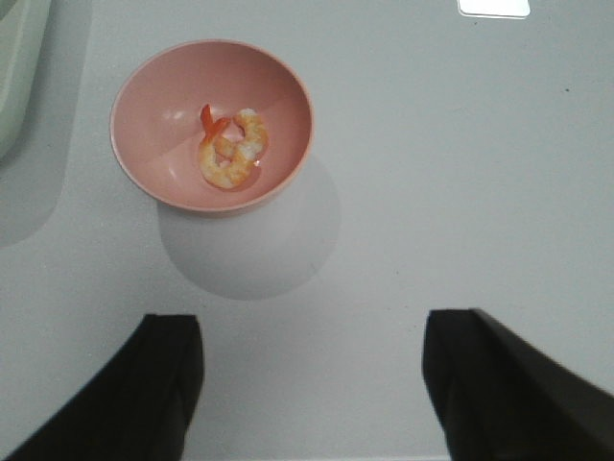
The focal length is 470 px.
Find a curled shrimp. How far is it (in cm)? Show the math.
Location: (226, 175)
Edges: (200, 146), (262, 149)
Size in pixels = sqrt((262 - 200)^2 + (149 - 146)^2) = 62 px
True size ≈ 4.8 cm
Distance from the camera = focal length * true size / size in pixels = 470 * 4.8 / 62 = 36.4 cm
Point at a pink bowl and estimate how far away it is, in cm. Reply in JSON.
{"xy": [231, 76], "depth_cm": 36.0}
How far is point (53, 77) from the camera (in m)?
0.389
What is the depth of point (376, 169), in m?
0.380
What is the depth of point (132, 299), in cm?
32.9
